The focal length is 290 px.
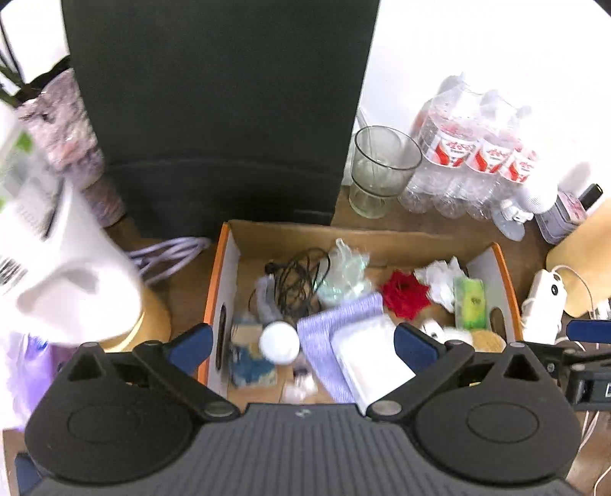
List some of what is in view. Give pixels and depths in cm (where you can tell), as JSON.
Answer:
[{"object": "black cable", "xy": [300, 281]}, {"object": "cardboard box", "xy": [222, 282], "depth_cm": 26.4}, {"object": "white jug", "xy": [57, 275]}, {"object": "small clear packet", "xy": [264, 300]}, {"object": "purple cloth", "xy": [340, 319], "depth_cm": 27.3}]

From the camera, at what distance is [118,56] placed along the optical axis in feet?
0.485

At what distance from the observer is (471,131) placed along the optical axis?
27.3 centimetres

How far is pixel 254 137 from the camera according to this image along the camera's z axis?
22.8cm

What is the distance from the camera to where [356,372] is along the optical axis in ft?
0.800

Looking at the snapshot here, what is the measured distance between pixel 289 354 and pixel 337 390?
0.196ft

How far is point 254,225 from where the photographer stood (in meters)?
0.285

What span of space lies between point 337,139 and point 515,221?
1.284 ft

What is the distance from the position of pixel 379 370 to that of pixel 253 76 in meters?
0.272

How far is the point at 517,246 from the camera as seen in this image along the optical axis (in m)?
0.394

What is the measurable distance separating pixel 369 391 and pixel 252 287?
17.0 centimetres

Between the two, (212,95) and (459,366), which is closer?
(459,366)

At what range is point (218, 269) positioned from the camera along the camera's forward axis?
0.837 ft

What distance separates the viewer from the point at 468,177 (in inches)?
13.43

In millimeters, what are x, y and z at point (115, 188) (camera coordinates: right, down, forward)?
(-219, -78, 272)

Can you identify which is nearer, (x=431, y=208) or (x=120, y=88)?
(x=120, y=88)

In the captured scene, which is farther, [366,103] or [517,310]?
[366,103]

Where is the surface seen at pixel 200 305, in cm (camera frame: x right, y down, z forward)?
(-11.9, 5.7, 30.8)
